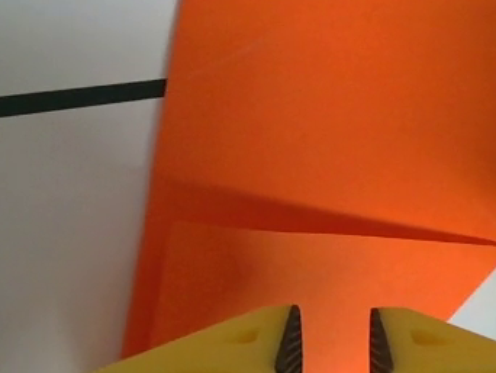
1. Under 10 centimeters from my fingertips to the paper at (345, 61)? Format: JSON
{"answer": true}
